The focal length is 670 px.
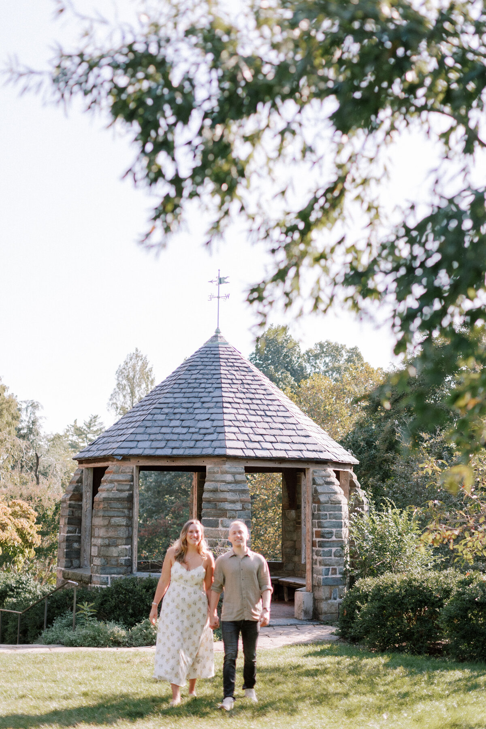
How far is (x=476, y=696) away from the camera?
630cm

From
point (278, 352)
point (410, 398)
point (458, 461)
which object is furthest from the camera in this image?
point (278, 352)

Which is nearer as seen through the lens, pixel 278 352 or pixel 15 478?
pixel 15 478

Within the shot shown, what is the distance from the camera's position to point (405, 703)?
606 cm

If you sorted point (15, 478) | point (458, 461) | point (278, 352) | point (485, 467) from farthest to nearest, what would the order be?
point (278, 352), point (15, 478), point (458, 461), point (485, 467)

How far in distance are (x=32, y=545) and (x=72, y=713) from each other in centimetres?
1313

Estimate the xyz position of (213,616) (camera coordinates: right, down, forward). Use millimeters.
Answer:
(-263, 2226, 5918)

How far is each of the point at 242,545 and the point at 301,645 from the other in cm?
344

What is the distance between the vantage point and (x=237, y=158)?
14.6ft

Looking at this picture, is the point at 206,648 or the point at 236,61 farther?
the point at 206,648

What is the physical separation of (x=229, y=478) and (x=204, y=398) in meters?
1.84

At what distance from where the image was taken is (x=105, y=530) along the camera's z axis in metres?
10.6

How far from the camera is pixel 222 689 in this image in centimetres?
623

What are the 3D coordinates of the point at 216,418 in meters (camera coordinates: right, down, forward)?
(-0.44, 0.89, 11.05)

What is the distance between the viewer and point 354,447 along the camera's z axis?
60.1 feet

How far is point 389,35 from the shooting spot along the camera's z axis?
10.7 ft

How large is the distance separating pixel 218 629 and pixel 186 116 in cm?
774

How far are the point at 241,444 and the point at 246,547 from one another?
4.26 m

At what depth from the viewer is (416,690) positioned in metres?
6.50

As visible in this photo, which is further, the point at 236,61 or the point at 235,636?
the point at 235,636

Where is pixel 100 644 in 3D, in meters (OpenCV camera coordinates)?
(-1.85, 3.63, 8.68)

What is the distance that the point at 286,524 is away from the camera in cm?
1488

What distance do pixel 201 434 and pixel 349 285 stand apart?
7309mm
